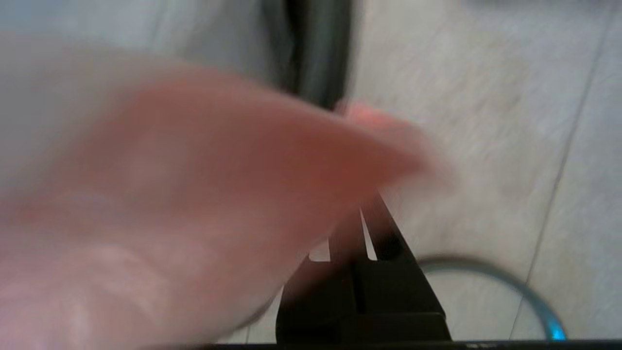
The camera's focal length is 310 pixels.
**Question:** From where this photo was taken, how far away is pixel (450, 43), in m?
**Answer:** 0.323m.

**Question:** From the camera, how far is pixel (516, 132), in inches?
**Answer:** 13.0in.

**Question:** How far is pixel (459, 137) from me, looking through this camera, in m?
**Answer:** 0.335m.

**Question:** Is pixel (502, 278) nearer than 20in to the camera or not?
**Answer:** Yes.

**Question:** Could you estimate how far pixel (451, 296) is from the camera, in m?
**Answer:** 0.360m.

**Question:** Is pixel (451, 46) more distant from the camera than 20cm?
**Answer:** Yes.

